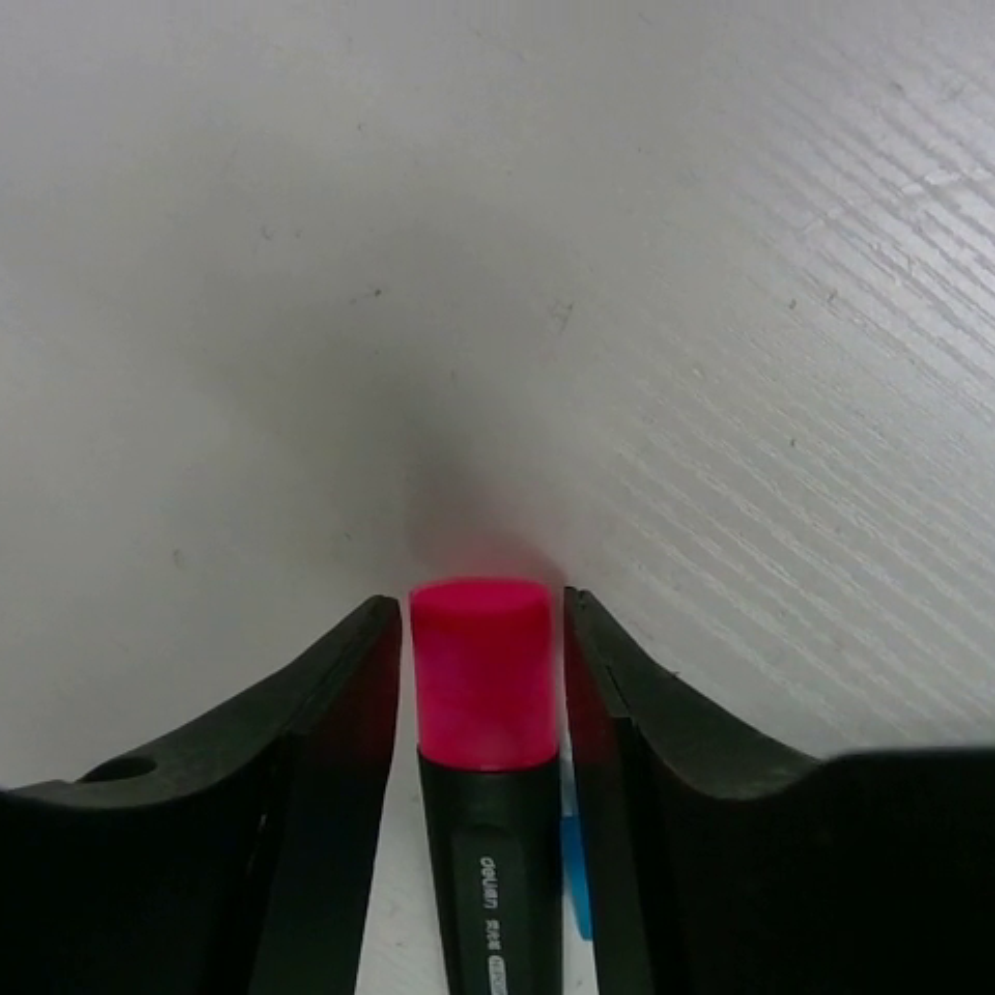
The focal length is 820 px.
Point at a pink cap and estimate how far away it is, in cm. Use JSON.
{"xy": [481, 674], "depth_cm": 14.7}
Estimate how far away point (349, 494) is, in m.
0.159
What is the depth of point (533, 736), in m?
0.152
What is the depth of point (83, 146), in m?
0.150
